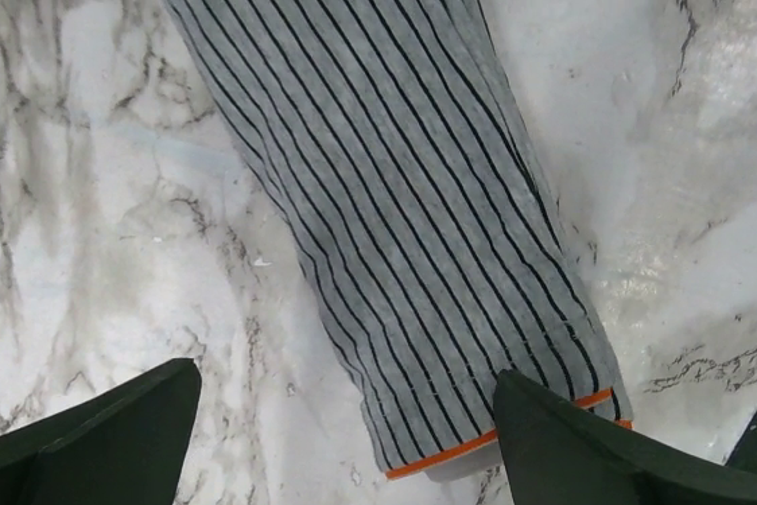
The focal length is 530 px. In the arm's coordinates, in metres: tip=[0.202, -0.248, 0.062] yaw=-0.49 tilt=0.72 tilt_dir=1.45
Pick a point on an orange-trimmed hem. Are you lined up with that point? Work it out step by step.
Orange-trimmed hem: at (598, 397)
Spot straight below the gripper: (361, 357)
Offset right in the picture ≈ 0.070 m
Offset up in the picture ≈ -0.002 m
Picture right, in the arm's axes = (cos(yaw), sin(yaw)) = (cos(-0.49), sin(-0.49)) = (0.882, -0.471)
Picture up, in the arm's axes = (-sin(yaw), cos(yaw)) = (0.471, 0.882)
Move = offset right × picture right + offset up × picture up = 0.070 × (0.882, -0.471) + (-0.002) × (0.471, 0.882) = (0.061, -0.035) m
Goal = tip + move = (0.202, -0.248) + (0.061, -0.035) = (0.263, -0.283) m
Length of the move = √(0.061² + (-0.035)²) = 0.070 m
Lined up (within 0.02 m)? 0.070 ≥ 0.02, so no
